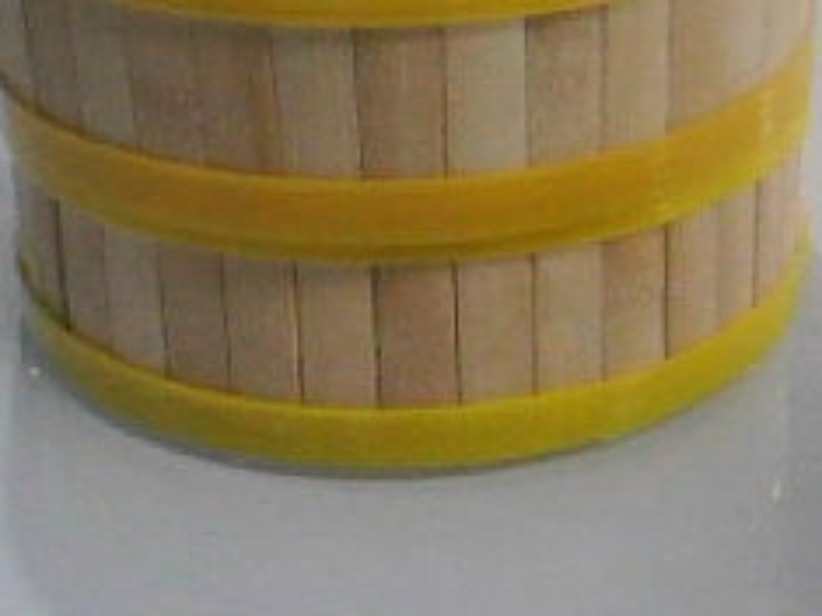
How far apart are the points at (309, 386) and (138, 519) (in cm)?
4.9
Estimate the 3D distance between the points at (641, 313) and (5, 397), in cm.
16.5
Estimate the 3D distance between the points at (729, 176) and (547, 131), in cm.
6.0
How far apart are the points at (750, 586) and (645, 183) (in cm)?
9.0
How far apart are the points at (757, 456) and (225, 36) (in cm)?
16.2
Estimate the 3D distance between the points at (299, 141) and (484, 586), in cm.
10.3
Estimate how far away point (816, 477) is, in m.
0.404
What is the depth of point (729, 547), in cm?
38.2
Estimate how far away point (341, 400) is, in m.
0.393
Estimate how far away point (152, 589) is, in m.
0.370
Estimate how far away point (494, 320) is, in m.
0.390
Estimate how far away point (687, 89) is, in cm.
38.7
